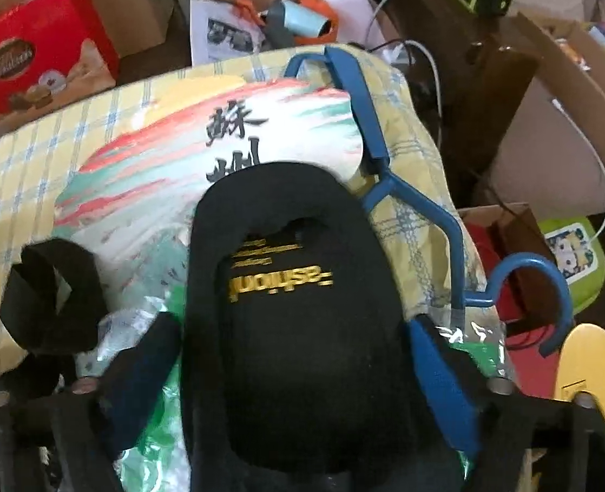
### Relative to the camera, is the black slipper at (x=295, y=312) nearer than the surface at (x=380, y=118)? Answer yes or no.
Yes.

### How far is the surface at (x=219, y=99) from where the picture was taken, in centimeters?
18.3 centimeters.

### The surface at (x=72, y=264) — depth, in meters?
0.135 meters.

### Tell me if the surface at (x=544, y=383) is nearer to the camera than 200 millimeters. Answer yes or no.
No.

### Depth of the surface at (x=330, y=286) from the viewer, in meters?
0.115 meters.

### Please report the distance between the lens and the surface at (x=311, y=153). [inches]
5.9 inches.

